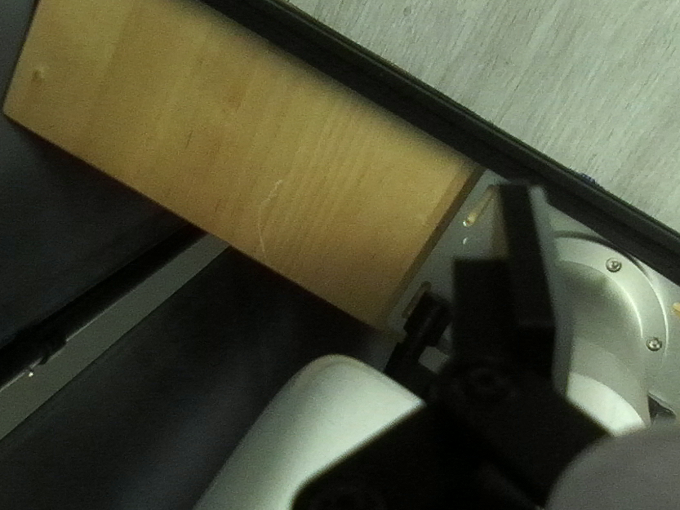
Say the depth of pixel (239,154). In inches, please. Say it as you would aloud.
twenty-two inches
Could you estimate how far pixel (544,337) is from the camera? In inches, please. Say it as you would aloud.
four inches
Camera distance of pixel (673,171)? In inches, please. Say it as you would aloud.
nineteen inches
